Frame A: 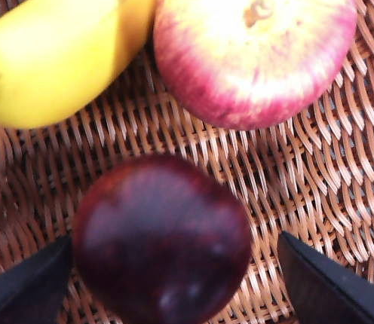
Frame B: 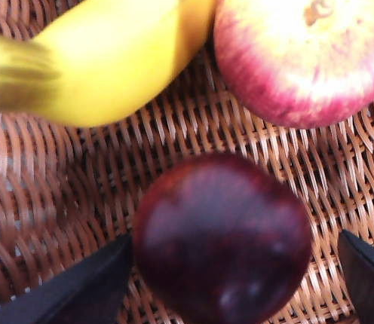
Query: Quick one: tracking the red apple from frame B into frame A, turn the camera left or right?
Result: Left
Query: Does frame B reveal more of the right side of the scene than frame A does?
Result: No
